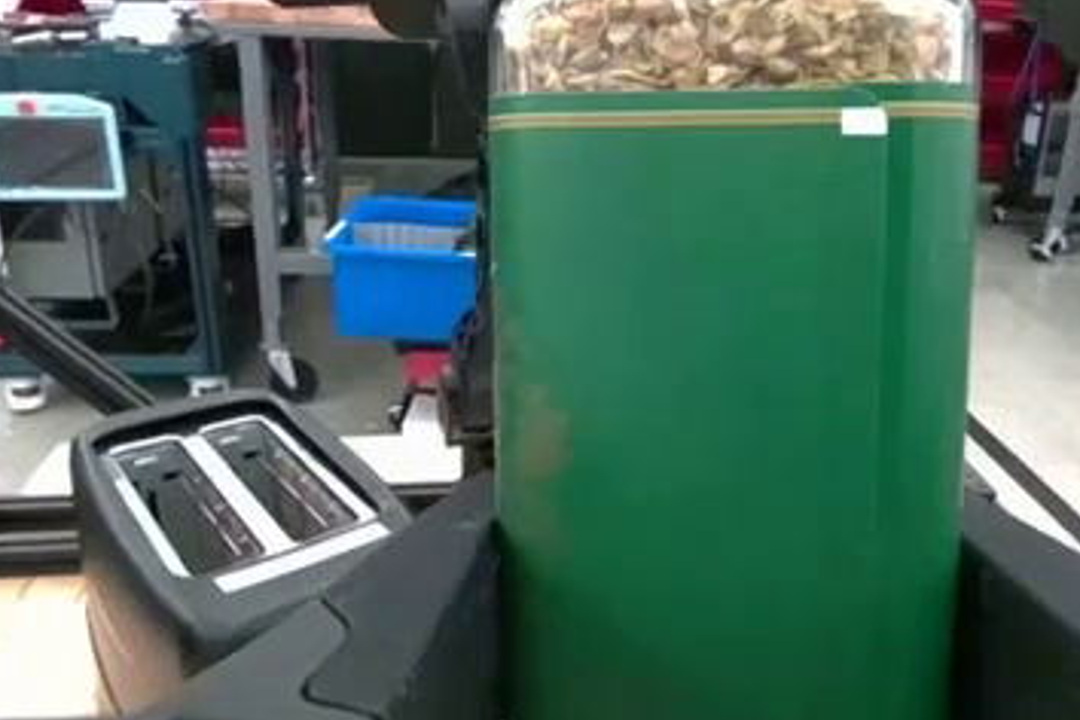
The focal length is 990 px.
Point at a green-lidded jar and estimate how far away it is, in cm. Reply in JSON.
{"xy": [730, 379], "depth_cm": 8.3}
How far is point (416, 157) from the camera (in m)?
3.681
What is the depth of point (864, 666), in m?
0.085
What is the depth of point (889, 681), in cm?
8.5
